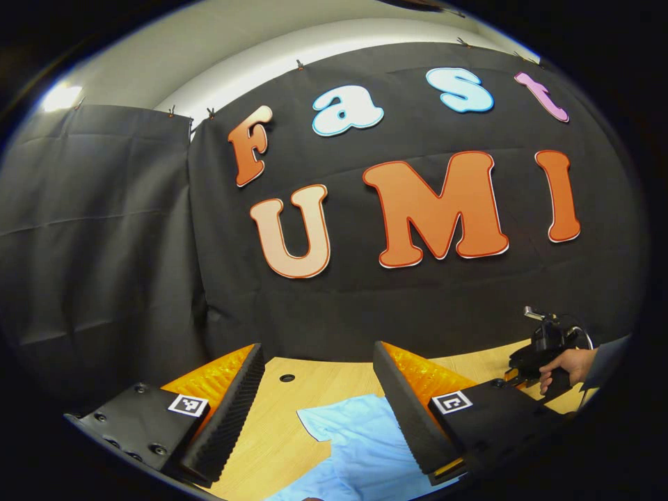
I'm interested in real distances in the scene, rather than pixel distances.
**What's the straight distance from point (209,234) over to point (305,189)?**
529 millimetres.

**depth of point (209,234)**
883 millimetres.

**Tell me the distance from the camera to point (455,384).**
81 millimetres.

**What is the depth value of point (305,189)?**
667 millimetres.

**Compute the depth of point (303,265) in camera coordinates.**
709 millimetres.

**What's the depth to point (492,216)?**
478 millimetres.

